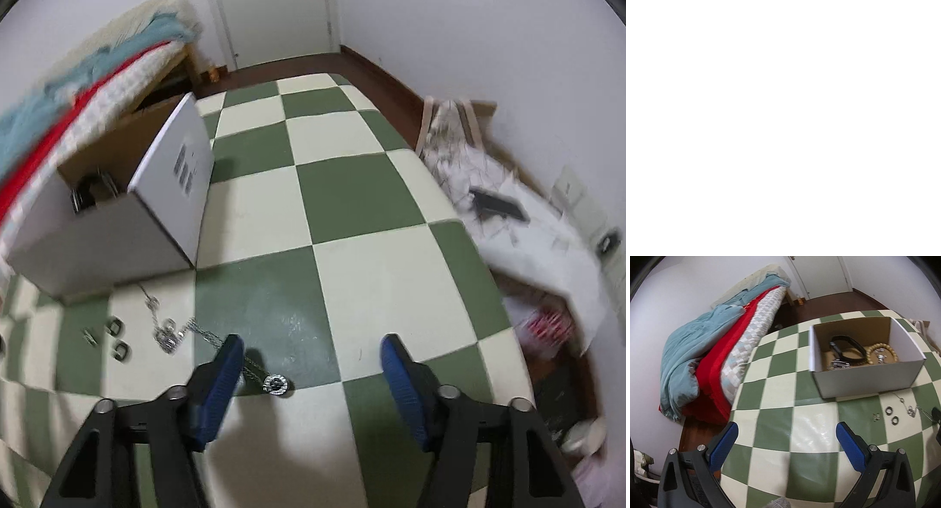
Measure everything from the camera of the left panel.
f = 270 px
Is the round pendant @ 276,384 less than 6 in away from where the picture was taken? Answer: yes
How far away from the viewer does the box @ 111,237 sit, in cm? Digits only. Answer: 11.6
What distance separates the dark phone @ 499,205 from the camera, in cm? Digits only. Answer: 45.9
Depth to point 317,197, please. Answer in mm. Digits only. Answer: 174
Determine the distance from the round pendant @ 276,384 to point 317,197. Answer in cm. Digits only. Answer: 11.7
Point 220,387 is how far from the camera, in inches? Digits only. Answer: 3.0
